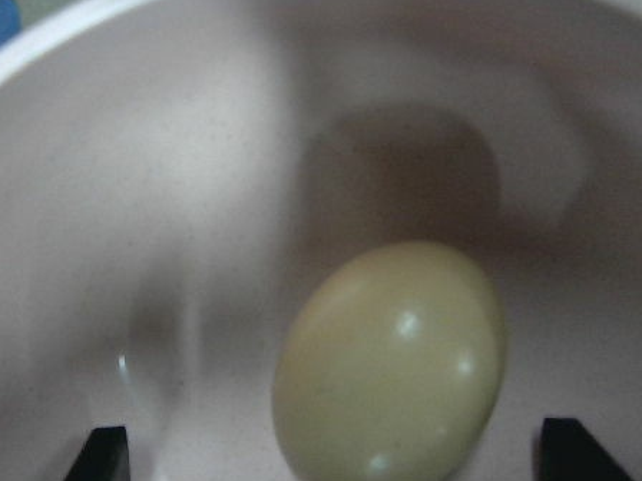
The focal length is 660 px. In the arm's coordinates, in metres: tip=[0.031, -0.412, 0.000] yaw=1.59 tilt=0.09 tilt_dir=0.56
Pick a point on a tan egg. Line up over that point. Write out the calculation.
Tan egg: at (391, 365)
Where the gripper would land: (330, 441)
Offset right in the picture ≈ 0.009 m
Offset up in the picture ≈ 0.032 m
Picture right, in the arm's axes = (cos(yaw), sin(yaw)) = (cos(1.59), sin(1.59)) = (-0.019, 1.000)
Picture up, in the arm's axes = (-sin(yaw), cos(yaw)) = (-1.000, -0.019)
Move = offset right * picture right + offset up * picture up = 0.009 * (-0.019, 1.000) + 0.032 * (-1.000, -0.019) = (-0.032, 0.008) m
Target = tip + move = (0.031, -0.412) + (-0.032, 0.008) = (-0.001, -0.404) m
Length of the move = sqrt((-0.032)^2 + 0.008^2) = 0.033 m
Lined up to begin with (within 0.02 m)? 0.033 >= 0.02, so no
